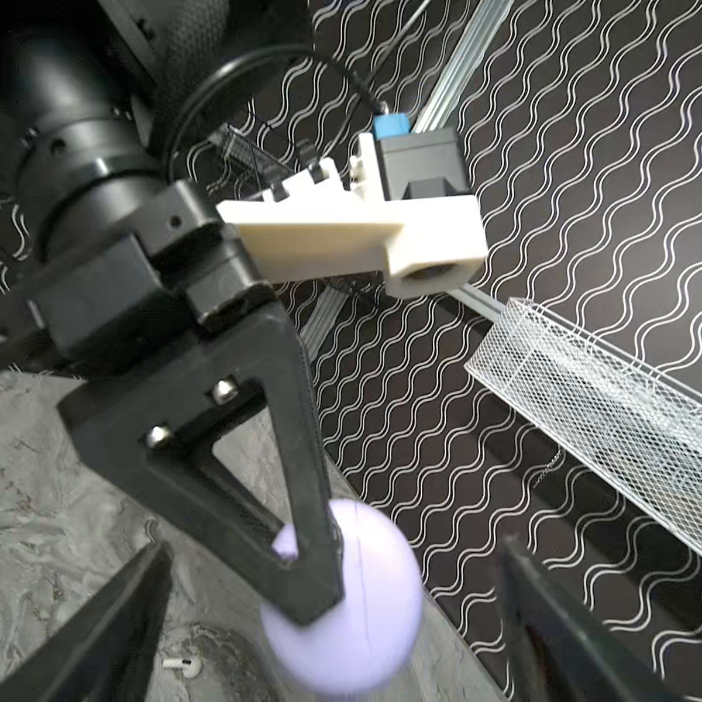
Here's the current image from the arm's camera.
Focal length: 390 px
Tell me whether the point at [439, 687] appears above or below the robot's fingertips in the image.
below
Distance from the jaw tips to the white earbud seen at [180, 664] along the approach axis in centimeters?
12.7
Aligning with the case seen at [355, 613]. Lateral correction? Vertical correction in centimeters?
right by 0.8 and down by 2.6
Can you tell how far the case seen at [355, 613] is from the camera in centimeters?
11.0
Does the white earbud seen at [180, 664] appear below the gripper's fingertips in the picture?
yes
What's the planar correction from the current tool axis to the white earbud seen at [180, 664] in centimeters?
left by 13.0 and down by 30.4
